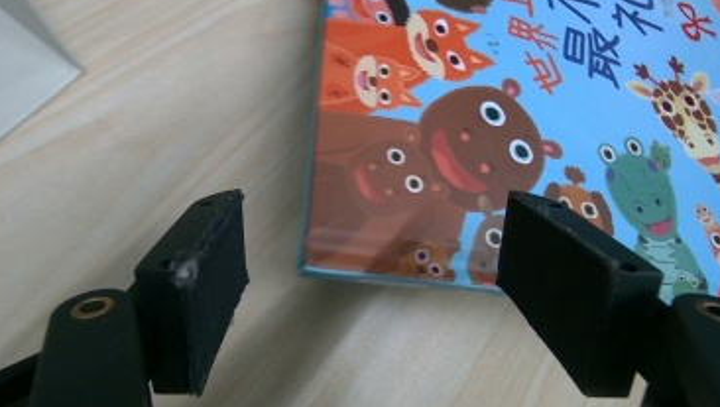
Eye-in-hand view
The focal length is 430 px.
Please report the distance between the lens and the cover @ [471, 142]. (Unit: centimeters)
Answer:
13.9 cm
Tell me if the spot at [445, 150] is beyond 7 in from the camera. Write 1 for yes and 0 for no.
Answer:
0
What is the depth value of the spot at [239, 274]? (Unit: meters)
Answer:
0.091 m
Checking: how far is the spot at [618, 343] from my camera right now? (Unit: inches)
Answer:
2.8 in
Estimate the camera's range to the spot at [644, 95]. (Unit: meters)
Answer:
0.175 m
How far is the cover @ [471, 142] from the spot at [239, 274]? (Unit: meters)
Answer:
0.086 m
